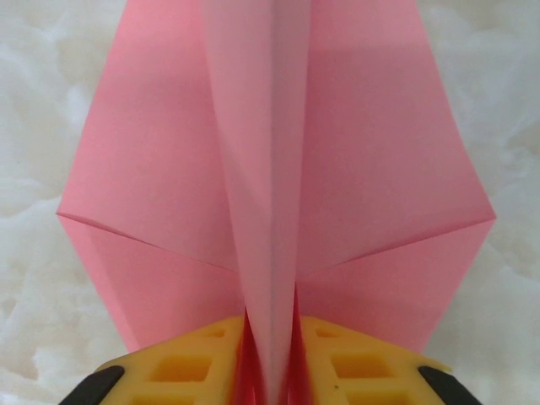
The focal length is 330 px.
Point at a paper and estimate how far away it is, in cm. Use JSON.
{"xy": [271, 148], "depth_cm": 7.7}
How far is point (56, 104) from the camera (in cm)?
8.9
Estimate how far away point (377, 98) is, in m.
0.084
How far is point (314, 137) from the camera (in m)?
0.085
